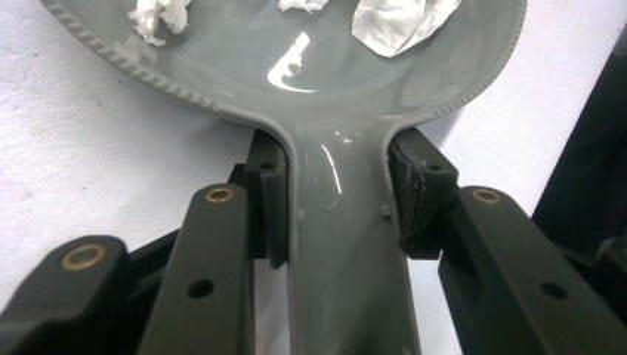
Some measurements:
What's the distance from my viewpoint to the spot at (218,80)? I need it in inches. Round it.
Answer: 4 inches.
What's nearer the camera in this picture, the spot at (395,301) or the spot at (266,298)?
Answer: The spot at (395,301).
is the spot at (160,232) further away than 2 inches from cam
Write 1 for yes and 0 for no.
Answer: 1
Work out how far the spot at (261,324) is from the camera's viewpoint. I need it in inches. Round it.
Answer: 4 inches.
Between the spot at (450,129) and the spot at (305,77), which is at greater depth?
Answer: The spot at (450,129).
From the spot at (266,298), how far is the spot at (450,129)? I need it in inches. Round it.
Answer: 4 inches.
